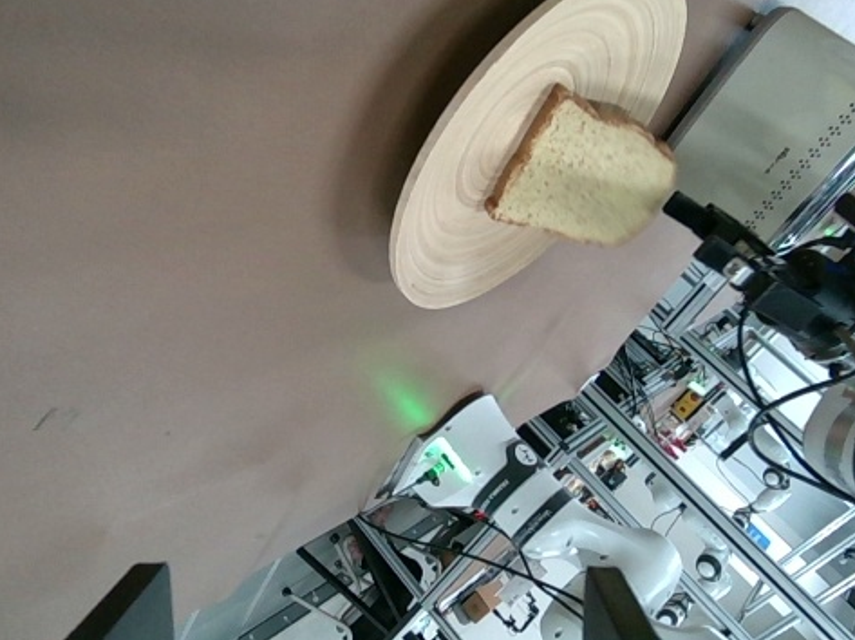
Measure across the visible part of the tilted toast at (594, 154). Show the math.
Physical span ≈ 12.4 cm
Opposite edges: (562, 235), (613, 107)
Apparent span = sqrt((613 - 562)^2 + (235 - 107)^2) = 138 px
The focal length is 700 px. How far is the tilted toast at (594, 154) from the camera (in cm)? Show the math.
Distance = focal length * physical span / apparent span = 700 * 12.4 / 138 = 62.9 cm
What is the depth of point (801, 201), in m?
0.730
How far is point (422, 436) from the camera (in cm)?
103.5
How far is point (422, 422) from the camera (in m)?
0.987
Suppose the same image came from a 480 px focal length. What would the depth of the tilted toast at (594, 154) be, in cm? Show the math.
Distance = focal length * physical span / apparent span = 480 * 12.4 / 138 = 43.1 cm
